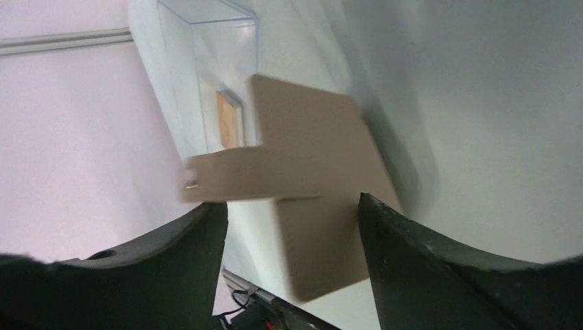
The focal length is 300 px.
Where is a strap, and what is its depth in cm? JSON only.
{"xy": [247, 172], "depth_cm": 12.0}
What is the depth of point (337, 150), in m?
0.16
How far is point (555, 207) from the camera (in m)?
0.12
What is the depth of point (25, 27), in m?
0.65
